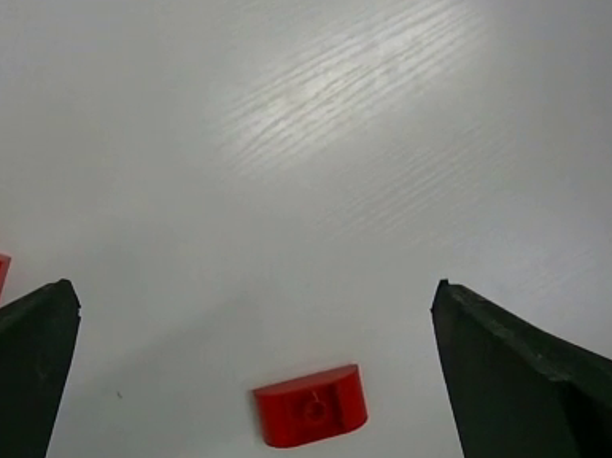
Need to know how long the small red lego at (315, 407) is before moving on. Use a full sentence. The overall length of the small red lego at (315, 407) works out to 0.060 m.
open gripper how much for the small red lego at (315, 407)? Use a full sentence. A grasp on the small red lego at (315, 407) requires a jaw opening of about 0.036 m.
